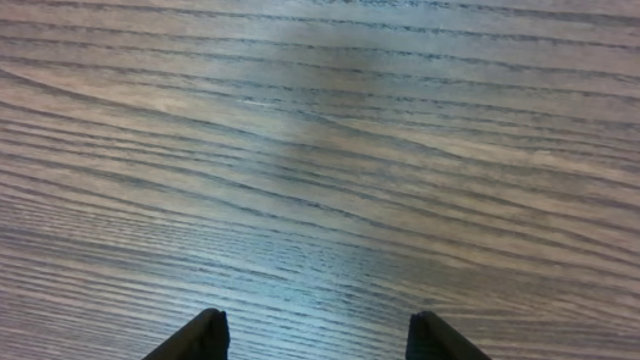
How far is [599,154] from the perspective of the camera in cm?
15.7

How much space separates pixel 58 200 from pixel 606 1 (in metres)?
0.23

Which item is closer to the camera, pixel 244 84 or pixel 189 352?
pixel 189 352

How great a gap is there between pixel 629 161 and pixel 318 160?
0.12 meters

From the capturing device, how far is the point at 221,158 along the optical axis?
0.537 feet

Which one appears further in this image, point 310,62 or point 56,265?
point 56,265

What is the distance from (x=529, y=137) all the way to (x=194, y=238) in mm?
145

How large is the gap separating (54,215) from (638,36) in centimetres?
24.5

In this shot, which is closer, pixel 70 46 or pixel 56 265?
pixel 70 46

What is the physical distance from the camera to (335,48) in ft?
0.49

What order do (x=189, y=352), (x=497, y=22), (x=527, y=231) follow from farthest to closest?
1. (x=527, y=231)
2. (x=497, y=22)
3. (x=189, y=352)

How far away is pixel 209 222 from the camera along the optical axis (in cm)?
17.1

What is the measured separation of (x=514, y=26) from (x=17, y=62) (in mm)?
192

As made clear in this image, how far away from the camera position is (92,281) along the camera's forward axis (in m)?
0.18

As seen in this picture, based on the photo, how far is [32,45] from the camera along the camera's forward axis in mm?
154

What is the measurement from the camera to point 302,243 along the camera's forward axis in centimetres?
17.2

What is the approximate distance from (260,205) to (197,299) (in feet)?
0.19

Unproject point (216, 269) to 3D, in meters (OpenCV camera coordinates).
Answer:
(-0.047, 0.040, 0.178)

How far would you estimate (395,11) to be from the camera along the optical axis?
0.479ft

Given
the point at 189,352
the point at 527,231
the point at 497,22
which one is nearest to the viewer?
the point at 189,352

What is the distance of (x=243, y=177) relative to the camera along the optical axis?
165 millimetres

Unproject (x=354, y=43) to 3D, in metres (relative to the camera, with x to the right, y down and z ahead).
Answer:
(0.013, -0.051, 0.150)

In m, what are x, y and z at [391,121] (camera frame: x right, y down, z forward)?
(0.028, -0.023, 0.157)
